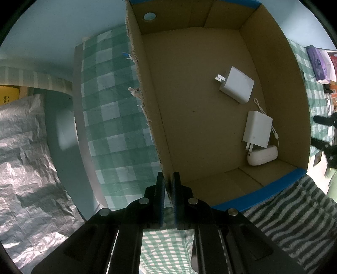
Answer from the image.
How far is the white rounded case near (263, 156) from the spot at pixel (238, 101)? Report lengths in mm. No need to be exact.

109 millimeters

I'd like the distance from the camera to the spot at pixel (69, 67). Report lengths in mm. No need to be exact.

257 millimeters

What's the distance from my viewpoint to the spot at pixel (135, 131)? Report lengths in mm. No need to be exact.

214 millimeters

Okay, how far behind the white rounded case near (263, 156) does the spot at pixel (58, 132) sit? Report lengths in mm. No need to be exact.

175 millimeters

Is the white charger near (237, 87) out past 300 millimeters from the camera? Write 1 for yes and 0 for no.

0

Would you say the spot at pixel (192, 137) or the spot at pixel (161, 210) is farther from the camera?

the spot at pixel (192, 137)

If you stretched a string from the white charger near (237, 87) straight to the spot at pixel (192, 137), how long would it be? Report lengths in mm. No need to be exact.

114 millimeters

